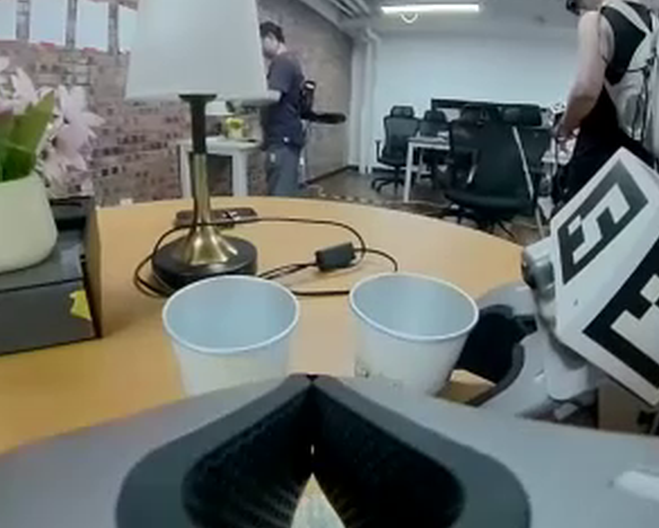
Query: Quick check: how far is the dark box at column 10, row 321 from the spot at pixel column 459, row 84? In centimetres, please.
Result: 513.4 cm.
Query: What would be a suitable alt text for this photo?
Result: A robot gripper faces white cups and a lamp on a round wooden table in an office.
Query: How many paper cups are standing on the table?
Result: Two
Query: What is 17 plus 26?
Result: 43
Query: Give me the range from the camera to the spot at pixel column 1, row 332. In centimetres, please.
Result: 21.3 cm.
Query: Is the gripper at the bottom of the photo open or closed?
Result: Closed, or nearly so
